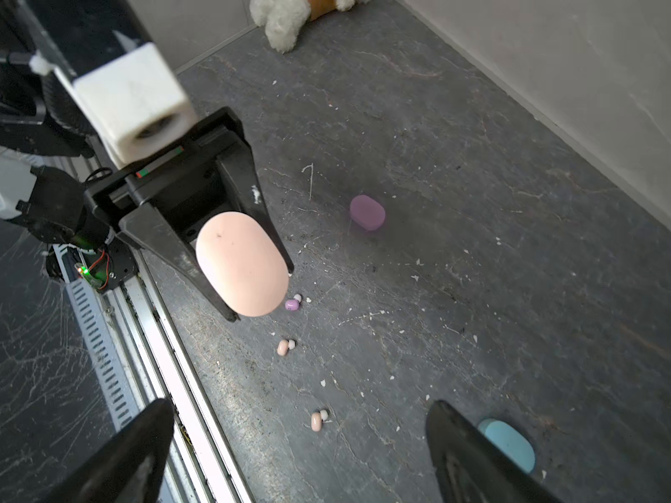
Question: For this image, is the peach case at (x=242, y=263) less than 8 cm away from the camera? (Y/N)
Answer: N

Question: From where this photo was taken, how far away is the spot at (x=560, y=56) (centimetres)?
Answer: 49.5

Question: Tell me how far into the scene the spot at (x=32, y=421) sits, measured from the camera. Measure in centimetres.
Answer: 36.3

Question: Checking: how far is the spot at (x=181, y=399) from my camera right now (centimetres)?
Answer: 38.4

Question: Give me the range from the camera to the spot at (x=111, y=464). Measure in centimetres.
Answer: 6.3

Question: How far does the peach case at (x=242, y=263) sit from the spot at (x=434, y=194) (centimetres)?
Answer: 41.4

